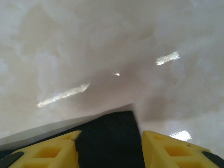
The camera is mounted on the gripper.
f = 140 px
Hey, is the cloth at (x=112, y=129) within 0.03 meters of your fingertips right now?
Yep.
